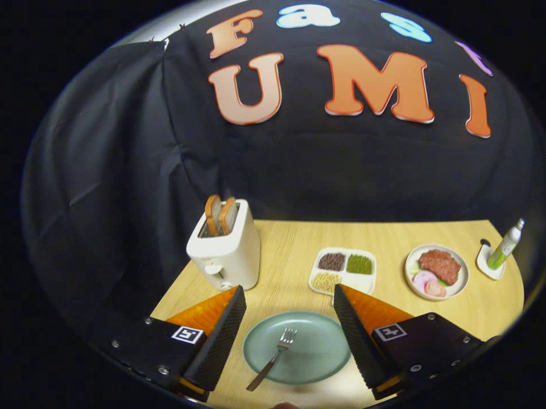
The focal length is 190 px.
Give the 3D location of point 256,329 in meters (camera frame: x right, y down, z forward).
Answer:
(-0.038, 0.270, 0.278)

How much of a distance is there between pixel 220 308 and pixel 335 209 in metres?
0.665

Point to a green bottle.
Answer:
[506, 246]

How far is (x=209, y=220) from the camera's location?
394mm

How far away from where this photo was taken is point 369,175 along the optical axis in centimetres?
56.7

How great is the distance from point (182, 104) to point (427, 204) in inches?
42.74

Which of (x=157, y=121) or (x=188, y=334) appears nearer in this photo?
(x=188, y=334)

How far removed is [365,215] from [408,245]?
0.808ft

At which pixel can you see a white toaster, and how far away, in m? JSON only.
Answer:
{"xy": [226, 249], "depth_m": 0.333}

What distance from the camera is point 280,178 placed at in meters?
0.714

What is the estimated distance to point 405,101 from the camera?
0.368 m

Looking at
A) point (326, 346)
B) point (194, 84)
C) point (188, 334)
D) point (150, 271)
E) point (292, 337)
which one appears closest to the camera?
point (188, 334)

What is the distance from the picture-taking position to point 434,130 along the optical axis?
374mm

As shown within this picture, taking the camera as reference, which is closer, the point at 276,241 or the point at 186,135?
the point at 276,241

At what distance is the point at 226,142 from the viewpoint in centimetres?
69.8

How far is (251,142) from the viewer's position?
659mm

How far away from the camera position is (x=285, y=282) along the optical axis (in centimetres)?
41.6

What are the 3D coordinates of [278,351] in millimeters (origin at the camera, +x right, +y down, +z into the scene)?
(0, 312, 240)

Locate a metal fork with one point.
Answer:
[273, 359]

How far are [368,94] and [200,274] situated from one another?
2.566ft

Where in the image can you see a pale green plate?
(313,355)
